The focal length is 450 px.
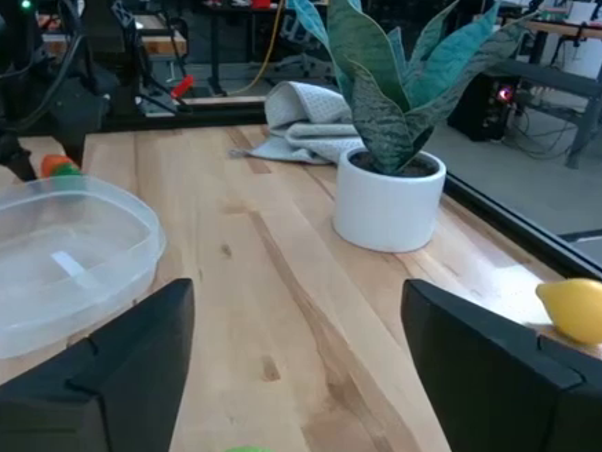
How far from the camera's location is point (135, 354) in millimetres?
68

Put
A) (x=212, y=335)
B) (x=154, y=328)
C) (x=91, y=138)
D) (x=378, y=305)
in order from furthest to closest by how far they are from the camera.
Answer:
1. (x=91, y=138)
2. (x=378, y=305)
3. (x=212, y=335)
4. (x=154, y=328)

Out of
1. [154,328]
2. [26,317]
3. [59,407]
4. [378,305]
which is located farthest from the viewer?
[378,305]

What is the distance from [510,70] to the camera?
3.299m

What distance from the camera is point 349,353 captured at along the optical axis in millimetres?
308

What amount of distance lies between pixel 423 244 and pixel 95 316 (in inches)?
11.60

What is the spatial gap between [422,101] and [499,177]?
2524mm

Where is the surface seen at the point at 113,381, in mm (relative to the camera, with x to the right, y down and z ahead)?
(-26, 22, 61)

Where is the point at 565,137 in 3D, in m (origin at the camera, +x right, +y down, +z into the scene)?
(1.906, -0.644, 3.354)

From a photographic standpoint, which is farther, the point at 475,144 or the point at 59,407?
the point at 475,144

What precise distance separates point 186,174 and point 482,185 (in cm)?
233.0

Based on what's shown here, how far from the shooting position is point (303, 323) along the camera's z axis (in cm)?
33.2

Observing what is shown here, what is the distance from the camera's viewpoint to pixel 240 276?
37.5 centimetres

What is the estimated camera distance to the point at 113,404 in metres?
0.061

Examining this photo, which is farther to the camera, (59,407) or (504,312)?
(504,312)

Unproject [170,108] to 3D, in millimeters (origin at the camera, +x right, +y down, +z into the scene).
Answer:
(-212, -190, 707)

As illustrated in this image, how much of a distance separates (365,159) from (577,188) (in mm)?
2637

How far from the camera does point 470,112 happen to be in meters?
3.321

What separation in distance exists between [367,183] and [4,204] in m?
0.317

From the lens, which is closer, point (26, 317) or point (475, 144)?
point (26, 317)

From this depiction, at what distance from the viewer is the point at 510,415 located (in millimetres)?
72

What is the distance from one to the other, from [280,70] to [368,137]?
15.412ft

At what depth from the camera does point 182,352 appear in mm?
93
